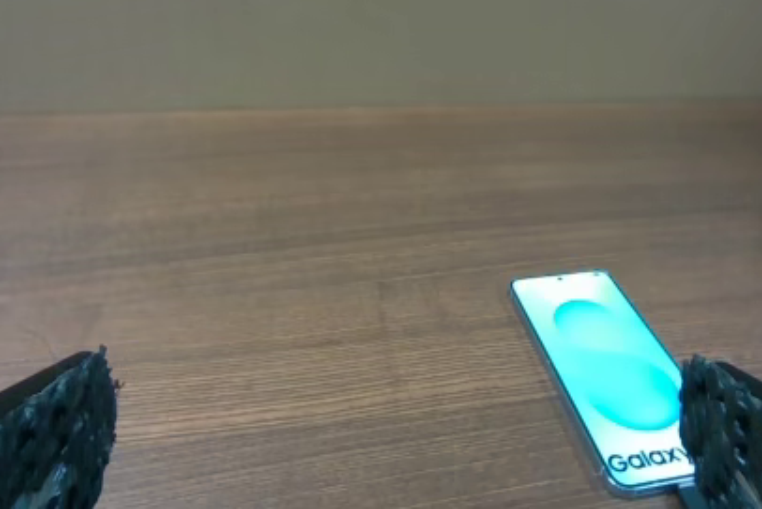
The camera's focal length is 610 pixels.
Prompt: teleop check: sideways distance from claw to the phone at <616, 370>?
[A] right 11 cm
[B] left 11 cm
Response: A

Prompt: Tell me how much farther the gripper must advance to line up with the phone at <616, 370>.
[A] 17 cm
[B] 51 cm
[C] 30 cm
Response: A

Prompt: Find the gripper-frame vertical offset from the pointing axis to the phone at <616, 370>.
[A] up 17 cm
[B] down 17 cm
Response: B

